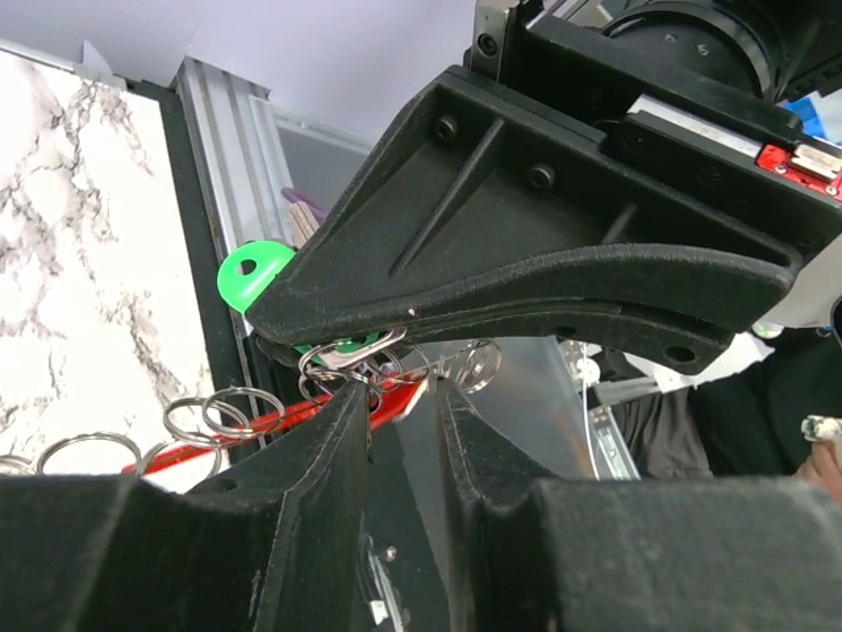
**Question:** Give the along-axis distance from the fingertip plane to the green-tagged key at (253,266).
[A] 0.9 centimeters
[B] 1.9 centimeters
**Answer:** B

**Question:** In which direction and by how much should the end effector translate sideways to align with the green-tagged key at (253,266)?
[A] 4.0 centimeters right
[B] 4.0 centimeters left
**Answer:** B

